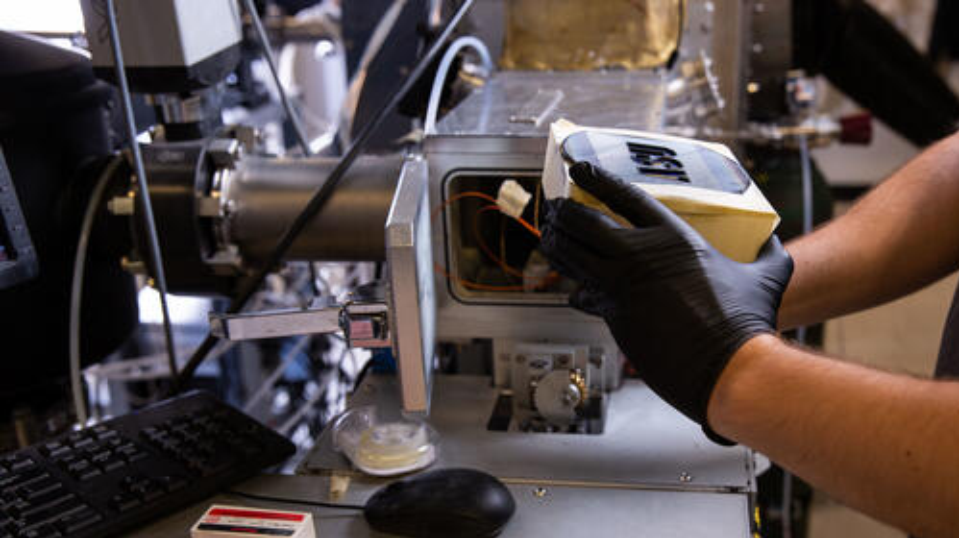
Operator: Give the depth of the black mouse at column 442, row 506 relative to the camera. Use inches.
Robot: Roughly 41.8 inches.
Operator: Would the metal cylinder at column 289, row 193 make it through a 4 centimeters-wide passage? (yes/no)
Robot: No.
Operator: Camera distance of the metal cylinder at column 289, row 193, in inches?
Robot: Roughly 48.5 inches.
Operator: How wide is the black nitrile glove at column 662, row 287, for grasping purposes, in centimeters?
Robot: Roughly 9.0 centimeters.
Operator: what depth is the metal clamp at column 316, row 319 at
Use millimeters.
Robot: Roughly 1066 millimeters.
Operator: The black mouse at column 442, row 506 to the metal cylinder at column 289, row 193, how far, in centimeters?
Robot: Roughly 34.6 centimeters.
